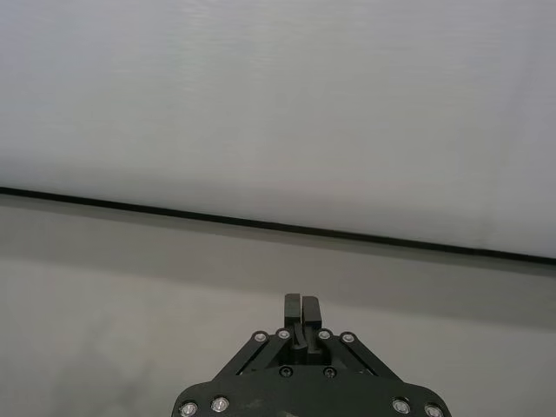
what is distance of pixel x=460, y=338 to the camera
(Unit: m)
Estimated at 0.416 m.
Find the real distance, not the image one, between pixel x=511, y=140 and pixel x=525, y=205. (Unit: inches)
About 4.4 in.
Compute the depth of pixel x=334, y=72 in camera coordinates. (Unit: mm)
I'd estimate 425 mm.
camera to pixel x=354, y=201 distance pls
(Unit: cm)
The depth is 49.8 cm.
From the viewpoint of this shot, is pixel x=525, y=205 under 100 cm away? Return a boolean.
True
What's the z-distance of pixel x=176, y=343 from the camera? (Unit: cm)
Maybe 38.2 cm.
